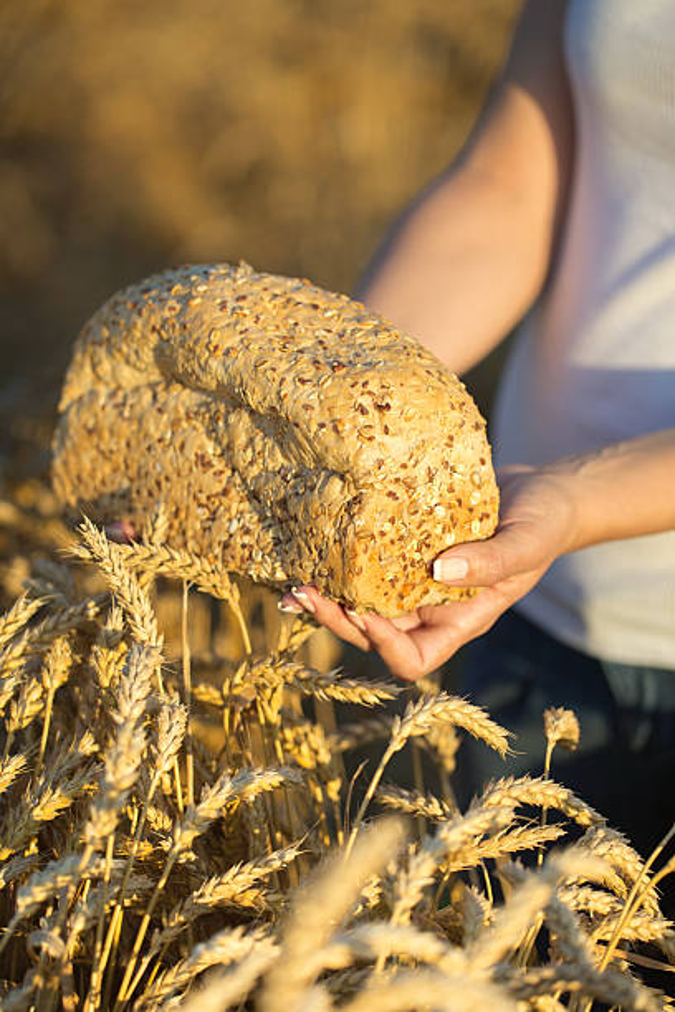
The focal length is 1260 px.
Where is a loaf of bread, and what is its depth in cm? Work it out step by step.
Pixel: (275, 434)
Opposite edges: (73, 358), (493, 520)
Size in the image = √((493 − 73)² + (520 − 358)²) = 450 px
Actual size ≈ 22.0 cm
Distance = focal length × actual size / size in the image = 1260 × 22.0 / 450 = 61.6 cm
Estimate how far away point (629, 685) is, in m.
0.72
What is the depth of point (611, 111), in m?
0.70
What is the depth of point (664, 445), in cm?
64.3
